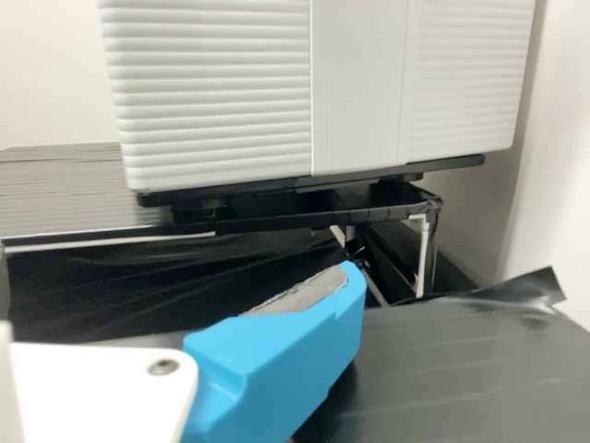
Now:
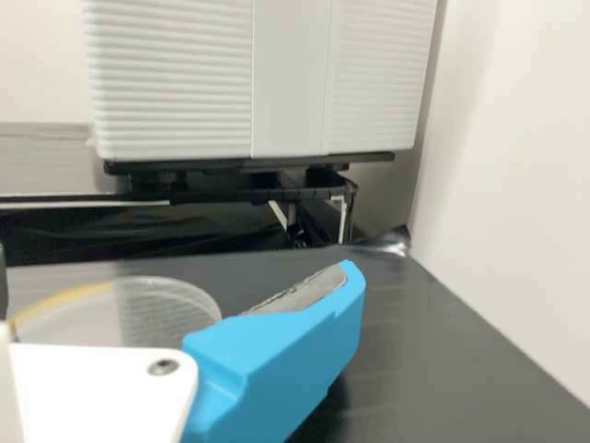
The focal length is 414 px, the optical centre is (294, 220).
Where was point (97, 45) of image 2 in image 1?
[117, 49]
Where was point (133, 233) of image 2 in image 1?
[178, 256]
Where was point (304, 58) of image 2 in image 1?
[376, 45]
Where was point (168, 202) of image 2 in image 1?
[213, 233]
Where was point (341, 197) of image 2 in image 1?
[422, 216]
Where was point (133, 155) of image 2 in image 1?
[169, 183]
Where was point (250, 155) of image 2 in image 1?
[310, 173]
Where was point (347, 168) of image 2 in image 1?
[421, 177]
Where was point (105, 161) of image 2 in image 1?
[138, 192]
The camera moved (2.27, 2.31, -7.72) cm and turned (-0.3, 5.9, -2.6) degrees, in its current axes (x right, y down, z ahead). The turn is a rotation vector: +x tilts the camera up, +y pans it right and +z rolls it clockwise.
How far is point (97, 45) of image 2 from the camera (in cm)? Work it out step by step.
In image 1: (117, 49)
Lens distortion: small
Corrected for the turn = (117, 49) rotated by (0.3, -5.9, 2.6) degrees = (72, 28)
Disparity in x = 72 - 97 = -25 px
Pixels from centre = 72 - 294 = -222 px
Depth = (focal length × move right - pixels from centre × move ahead) / disparity = (414 × 2.27 - (-222) × (-7.72)) / (-25) = (939.78 - 1713.84) / (-25) = -774.06 / (-25) = 31.0 cm
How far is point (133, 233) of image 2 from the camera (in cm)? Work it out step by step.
In image 1: (178, 256)
Lens distortion: small
Corrected for the turn = (178, 256) rotated by (0.3, -5.9, 2.6) degrees = (129, 249)
Disparity in y = 249 - 233 = 16 px
Pixels from centre = 249 - 220 = 29 px
Depth = (focal length × move down - pixels from centre × move ahead) / disparity = (414 × 2.31 - 29 × (-7.72)) / 16 = (956.34 - (-223.88)) / 16 = 1180.22 / 16 = 73.8 cm
